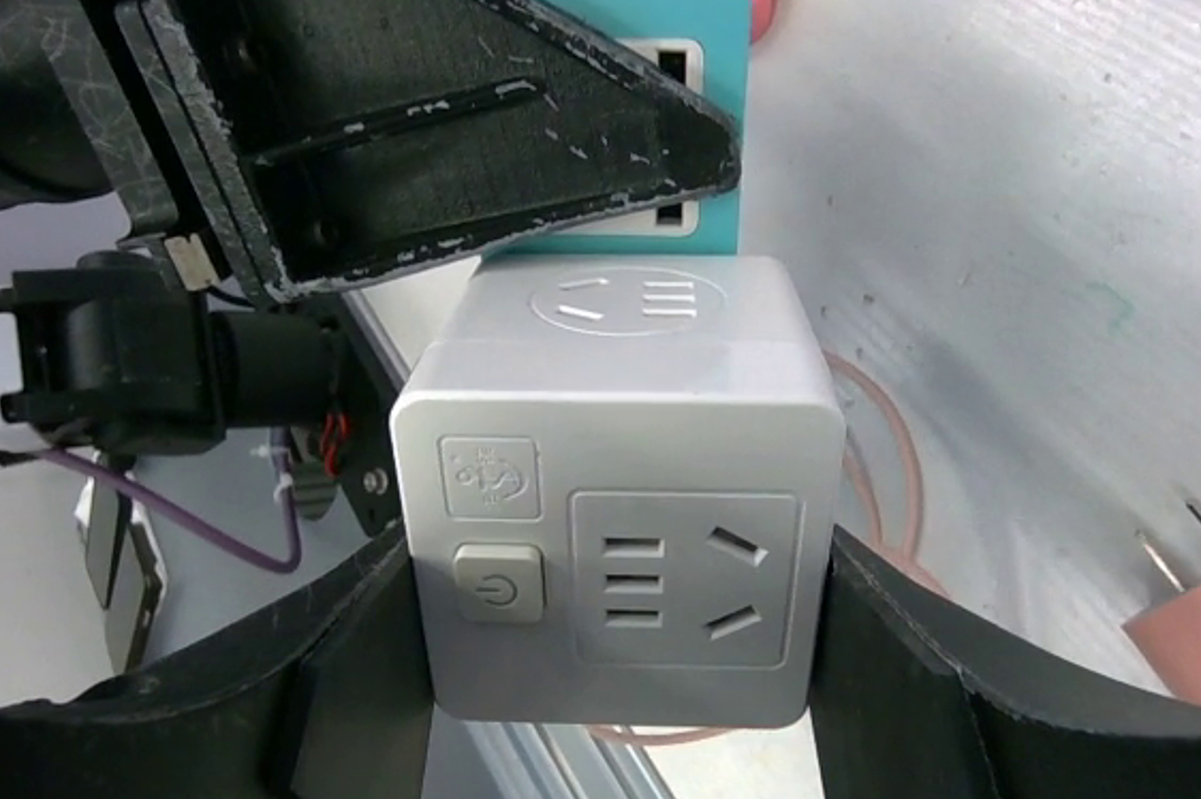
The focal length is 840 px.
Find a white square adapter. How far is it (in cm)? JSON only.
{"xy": [618, 428], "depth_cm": 10.7}
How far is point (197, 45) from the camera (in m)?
0.12
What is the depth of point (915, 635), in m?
0.09
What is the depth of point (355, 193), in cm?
14.6
